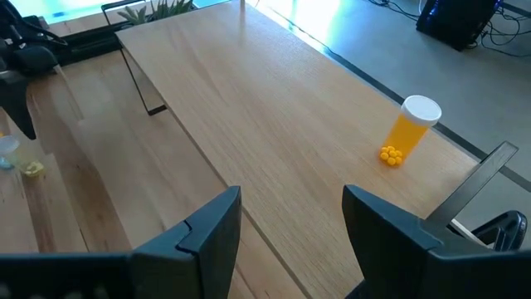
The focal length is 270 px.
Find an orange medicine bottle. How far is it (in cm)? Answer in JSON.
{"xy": [421, 112], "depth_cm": 19.0}
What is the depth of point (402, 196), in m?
0.217
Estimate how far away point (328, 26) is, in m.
2.366
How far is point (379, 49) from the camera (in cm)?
217.0
